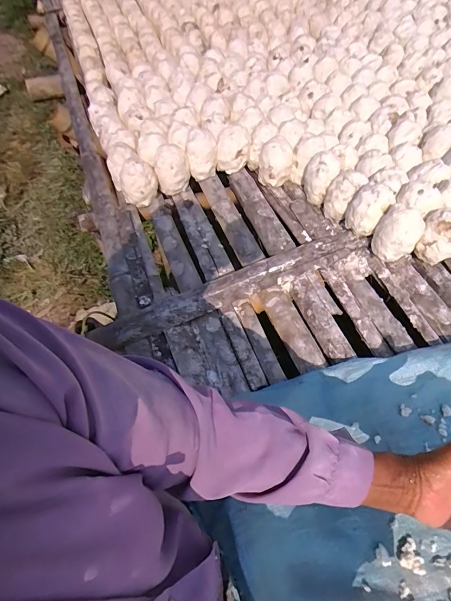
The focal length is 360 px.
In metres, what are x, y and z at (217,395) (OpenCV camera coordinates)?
(-0.007, 0.093, 0.350)

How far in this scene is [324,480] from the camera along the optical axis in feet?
1.128

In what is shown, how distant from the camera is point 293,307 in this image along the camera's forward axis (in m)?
0.679

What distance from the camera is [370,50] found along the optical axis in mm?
1102

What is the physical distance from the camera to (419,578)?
1.420 feet

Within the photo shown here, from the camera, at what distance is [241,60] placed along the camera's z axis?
1.153 m

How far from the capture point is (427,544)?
17.63 inches

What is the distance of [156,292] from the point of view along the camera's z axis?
70.4 centimetres

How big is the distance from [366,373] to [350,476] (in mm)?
249

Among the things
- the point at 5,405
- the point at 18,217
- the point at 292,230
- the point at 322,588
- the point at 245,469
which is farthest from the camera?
the point at 18,217

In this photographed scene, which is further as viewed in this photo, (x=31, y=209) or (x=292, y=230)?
(x=31, y=209)

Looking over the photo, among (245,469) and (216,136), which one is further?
(216,136)

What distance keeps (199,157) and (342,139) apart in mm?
358

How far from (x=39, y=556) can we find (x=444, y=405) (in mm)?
578

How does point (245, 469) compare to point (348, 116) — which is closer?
point (245, 469)

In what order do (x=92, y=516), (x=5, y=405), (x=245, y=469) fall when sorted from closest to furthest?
(x=5, y=405) < (x=92, y=516) < (x=245, y=469)

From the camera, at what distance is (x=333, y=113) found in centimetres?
94.8

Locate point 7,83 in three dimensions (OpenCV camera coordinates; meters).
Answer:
(-1.238, -1.245, 2.213)

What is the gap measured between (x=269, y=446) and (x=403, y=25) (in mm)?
1370

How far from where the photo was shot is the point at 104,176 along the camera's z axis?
930 millimetres

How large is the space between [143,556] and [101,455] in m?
0.073

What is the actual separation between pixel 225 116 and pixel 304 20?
0.680 metres

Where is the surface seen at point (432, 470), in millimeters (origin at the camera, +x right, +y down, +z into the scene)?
(211, 173, 346)
